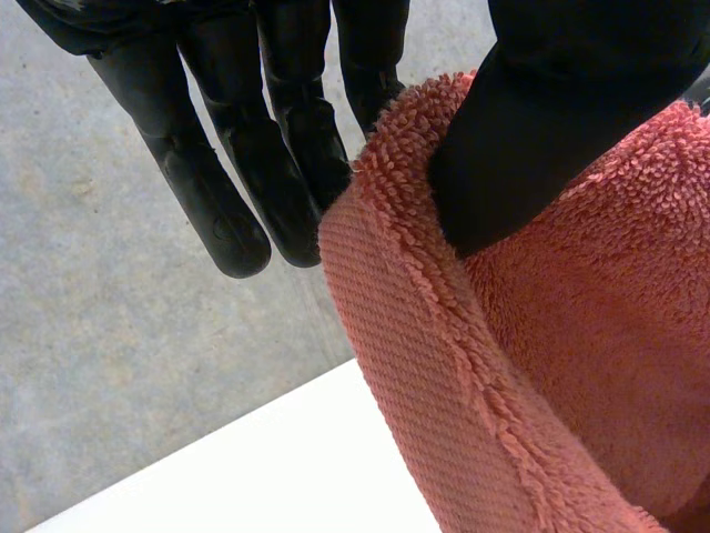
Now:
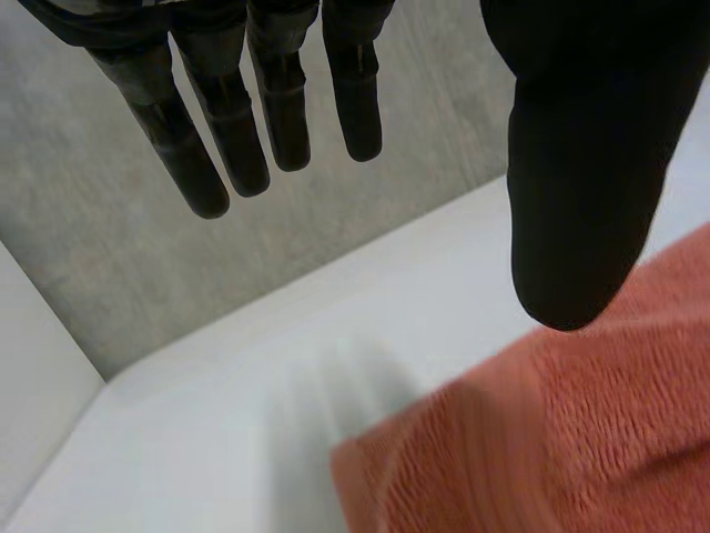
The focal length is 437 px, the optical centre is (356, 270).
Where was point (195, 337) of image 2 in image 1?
[67, 516]
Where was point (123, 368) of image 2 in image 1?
out of view
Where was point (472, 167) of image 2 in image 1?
[333, 350]
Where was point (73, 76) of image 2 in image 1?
out of view
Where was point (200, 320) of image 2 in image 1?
[74, 496]
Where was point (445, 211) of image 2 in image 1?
[308, 390]
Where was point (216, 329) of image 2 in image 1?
[90, 508]
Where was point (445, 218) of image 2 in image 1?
[307, 398]
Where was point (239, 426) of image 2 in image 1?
out of view
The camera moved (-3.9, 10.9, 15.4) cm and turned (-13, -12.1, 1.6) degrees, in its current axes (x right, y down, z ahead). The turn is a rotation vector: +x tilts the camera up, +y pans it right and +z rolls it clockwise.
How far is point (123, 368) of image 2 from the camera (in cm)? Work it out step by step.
Match in image 1: out of view, so can't triangulate
Depth by eye: about 56.7 cm
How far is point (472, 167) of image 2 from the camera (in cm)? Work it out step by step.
Match in image 1: (333, 350)
Lens distortion: small
Corrected for the turn = (333, 350) rotated by (13, 12.1, -1.6) degrees = (427, 249)
Disparity in y = 249 - 167 = 82 px
Pixels from centre = 249 - 270 = -21 px
Depth = (focal length * move down - pixels from centre * move ahead) / disparity = (437 * 10.9 - (-21) * 15.4) / 82 = (4763.3 - (-323.4)) / 82 = 5086.7 / 82 = 62.0 cm
